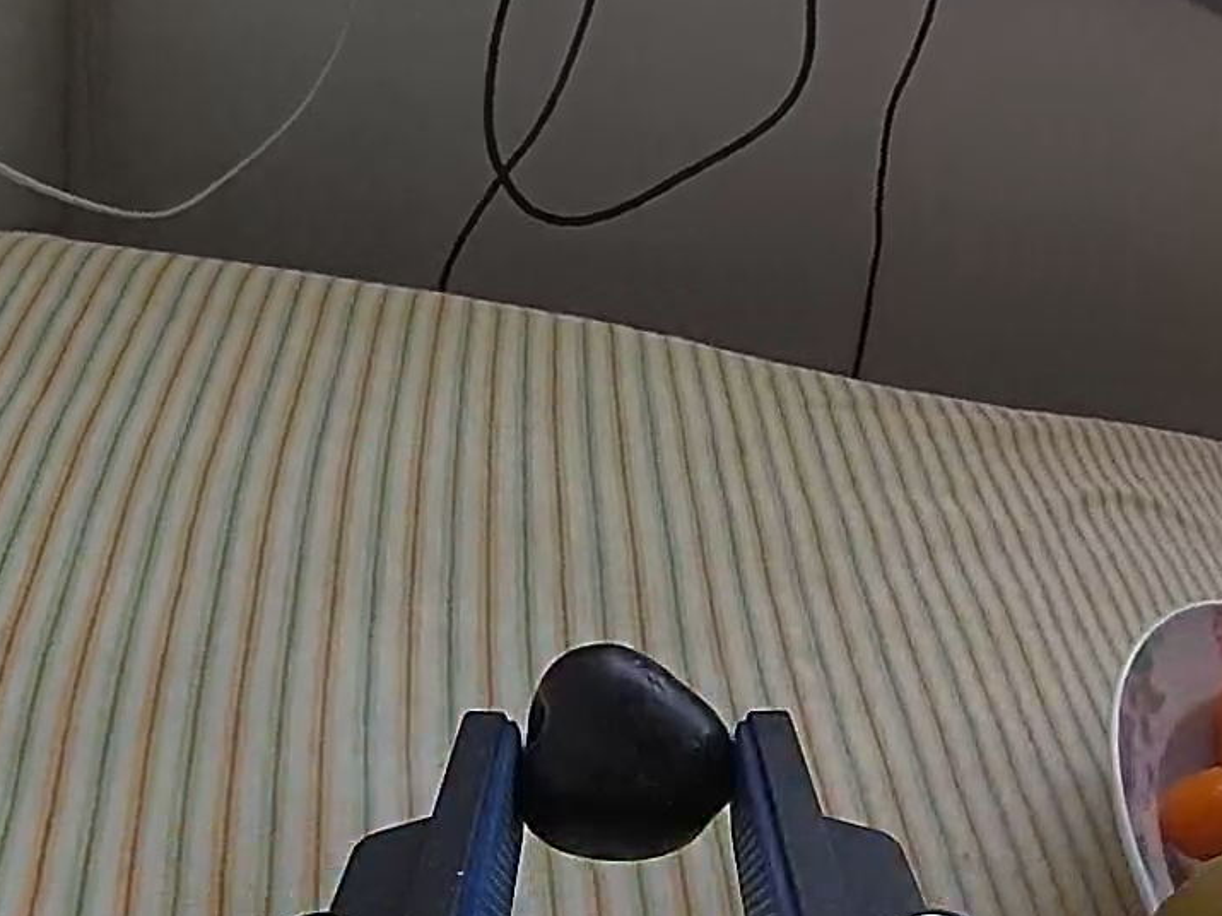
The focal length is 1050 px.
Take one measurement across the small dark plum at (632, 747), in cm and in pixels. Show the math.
Actual size ≈ 2.4 cm
Edge pixels: (608, 860), (652, 660)
Size in the image = √((652 - 608)² + (860 - 660)²) = 205 px
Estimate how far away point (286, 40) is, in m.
0.40
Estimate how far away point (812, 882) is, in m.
0.09
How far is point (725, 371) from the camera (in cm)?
34.6
